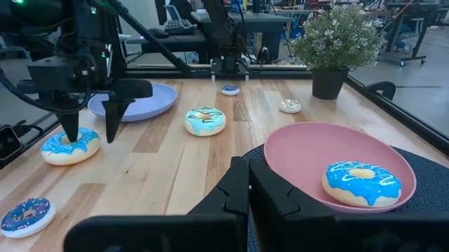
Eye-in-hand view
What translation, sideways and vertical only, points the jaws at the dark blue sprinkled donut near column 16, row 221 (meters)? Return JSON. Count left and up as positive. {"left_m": 0.235, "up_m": -0.124}
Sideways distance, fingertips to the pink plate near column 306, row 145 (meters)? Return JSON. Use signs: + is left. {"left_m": -0.123}
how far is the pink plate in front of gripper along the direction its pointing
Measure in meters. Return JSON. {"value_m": 0.247}
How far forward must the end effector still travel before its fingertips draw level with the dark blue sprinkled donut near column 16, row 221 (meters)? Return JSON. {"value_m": 0.095}
